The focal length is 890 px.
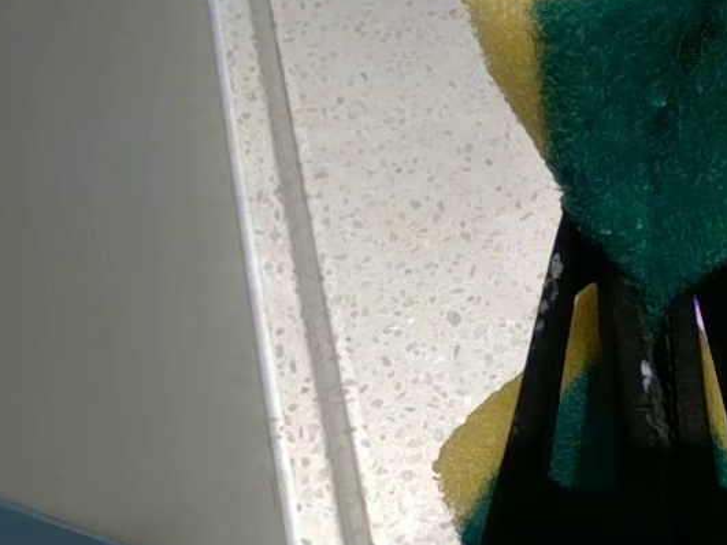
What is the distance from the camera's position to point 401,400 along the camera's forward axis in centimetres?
31.8

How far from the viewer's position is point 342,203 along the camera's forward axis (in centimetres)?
36.2

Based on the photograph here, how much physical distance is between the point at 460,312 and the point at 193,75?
0.124 metres

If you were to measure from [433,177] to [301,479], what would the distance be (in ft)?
0.448

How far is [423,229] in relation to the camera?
0.349 metres

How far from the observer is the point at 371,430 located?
0.316 meters

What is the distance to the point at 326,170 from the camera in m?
0.371

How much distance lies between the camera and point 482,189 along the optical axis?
353 millimetres

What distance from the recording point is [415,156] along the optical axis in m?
0.366

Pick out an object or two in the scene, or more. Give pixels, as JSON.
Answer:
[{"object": "sponge", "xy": [689, 108]}]

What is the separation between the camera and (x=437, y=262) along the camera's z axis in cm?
34.2

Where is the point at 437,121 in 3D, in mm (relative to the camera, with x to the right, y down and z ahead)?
(30, -63, 372)

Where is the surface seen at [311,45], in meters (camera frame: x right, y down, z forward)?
(-0.022, -0.099, 0.401)
